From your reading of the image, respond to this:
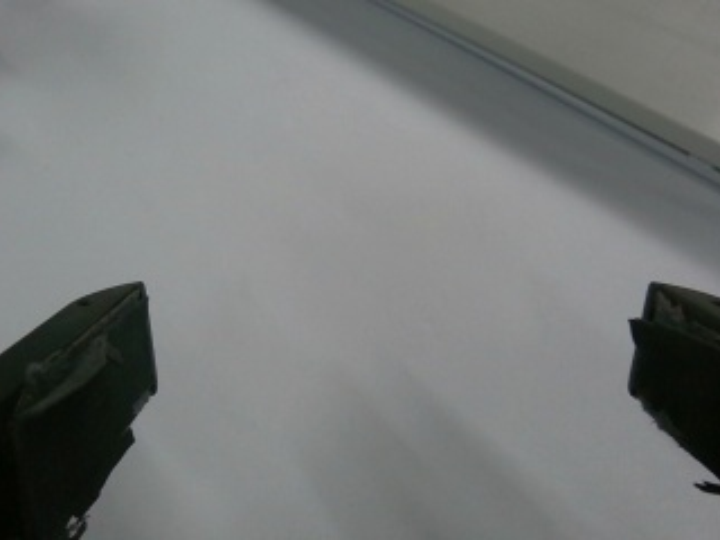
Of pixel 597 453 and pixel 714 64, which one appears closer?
pixel 597 453

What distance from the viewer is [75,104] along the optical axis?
0.708ft

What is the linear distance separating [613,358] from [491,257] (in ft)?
0.17

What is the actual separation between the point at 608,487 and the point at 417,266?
0.09 m

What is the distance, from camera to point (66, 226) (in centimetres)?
17.6

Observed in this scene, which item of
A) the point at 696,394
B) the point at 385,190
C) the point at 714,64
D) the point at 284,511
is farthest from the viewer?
the point at 714,64

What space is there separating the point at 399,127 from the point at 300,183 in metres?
0.05

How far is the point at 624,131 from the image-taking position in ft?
0.69

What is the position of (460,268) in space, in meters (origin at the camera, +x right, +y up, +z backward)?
(0.035, 0.000, -0.171)

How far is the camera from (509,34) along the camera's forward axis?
23.1cm

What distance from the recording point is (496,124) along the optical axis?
215mm

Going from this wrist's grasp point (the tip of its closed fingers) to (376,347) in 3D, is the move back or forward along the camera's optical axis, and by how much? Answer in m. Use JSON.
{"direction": "forward", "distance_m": 0.041}

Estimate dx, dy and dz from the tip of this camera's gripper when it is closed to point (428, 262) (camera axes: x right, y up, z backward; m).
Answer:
(0.018, 0.011, -0.060)

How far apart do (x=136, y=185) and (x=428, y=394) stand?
0.14 metres

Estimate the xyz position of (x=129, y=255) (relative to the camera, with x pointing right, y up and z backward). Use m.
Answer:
(-0.081, 0.005, -0.170)

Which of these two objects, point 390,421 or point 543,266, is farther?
point 543,266

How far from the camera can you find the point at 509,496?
13.0 centimetres

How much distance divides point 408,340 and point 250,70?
16.0cm

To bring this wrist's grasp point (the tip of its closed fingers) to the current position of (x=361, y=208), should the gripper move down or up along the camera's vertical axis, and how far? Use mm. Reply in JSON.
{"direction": "up", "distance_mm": 32}

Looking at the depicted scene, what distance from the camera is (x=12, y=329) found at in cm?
15.2

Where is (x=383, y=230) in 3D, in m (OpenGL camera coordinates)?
(0.009, 0.014, -0.180)

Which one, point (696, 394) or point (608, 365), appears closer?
point (696, 394)

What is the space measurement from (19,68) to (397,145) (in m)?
0.19

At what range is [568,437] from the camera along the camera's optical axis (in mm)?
139

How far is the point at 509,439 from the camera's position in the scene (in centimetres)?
13.9

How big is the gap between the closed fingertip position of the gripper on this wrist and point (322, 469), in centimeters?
5.2

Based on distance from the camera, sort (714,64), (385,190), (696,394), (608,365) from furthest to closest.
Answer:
(714,64)
(385,190)
(608,365)
(696,394)
